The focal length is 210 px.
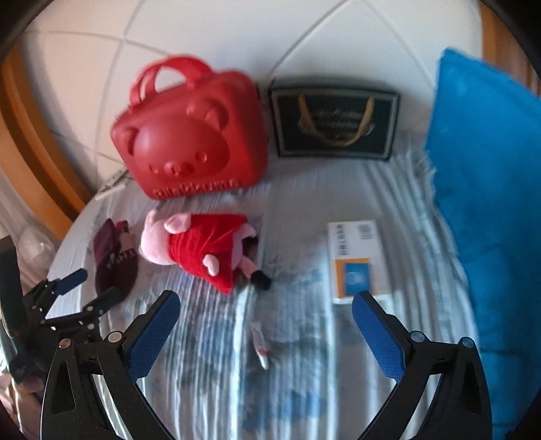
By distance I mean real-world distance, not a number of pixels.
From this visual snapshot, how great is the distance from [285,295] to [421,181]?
36.1cm

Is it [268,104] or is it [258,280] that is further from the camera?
[268,104]

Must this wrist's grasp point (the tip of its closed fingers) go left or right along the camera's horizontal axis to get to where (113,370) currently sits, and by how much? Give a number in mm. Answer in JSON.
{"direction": "left", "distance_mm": 54}

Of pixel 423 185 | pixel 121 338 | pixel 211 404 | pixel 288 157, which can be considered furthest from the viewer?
pixel 288 157

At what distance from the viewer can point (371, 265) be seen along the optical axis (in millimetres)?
260

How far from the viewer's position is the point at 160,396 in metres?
0.203

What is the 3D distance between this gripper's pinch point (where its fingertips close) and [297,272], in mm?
177

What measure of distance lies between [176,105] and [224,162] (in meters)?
0.132

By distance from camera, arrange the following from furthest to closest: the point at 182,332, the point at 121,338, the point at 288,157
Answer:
the point at 288,157 → the point at 182,332 → the point at 121,338

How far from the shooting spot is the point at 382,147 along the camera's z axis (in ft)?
1.296

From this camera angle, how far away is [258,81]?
1.405ft

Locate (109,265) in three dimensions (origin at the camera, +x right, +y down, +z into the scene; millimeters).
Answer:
(-297, 65, 310)

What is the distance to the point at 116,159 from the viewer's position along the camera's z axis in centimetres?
57.1

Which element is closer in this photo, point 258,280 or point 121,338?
point 121,338

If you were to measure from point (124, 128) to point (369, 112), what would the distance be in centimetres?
47.1

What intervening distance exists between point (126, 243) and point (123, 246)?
0.40 inches

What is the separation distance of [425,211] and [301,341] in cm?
30.4

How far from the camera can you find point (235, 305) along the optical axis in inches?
11.14

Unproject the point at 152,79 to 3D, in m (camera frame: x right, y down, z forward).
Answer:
(-0.218, -0.290, 0.278)

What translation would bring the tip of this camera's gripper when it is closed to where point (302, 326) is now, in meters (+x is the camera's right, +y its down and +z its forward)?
(0.047, 0.089, 0.121)

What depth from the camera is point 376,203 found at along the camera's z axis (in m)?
0.344

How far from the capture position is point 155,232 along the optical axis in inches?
11.16

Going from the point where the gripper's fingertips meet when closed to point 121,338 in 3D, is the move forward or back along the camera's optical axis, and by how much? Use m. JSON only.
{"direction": "back", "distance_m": 0.067}

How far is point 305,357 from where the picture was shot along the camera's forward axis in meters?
0.224

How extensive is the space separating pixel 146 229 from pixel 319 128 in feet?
1.260

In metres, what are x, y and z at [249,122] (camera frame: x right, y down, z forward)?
(-0.027, -0.177, 0.309)

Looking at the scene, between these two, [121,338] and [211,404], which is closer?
[121,338]
